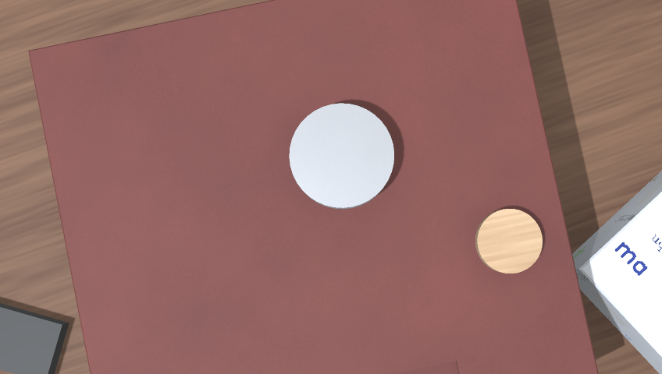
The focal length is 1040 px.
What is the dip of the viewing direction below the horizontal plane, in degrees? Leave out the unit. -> 87
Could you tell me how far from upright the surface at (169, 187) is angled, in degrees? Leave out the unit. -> 90
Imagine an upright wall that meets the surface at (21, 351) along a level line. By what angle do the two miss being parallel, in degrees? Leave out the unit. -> 90
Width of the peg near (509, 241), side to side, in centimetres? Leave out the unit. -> 2.3
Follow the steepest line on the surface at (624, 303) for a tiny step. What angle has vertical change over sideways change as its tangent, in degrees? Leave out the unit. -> 0
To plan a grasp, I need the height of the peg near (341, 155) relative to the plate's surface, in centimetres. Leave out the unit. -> 1.3
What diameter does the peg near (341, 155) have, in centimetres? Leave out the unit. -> 3.7
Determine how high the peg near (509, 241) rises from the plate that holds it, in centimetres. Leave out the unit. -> 0.6
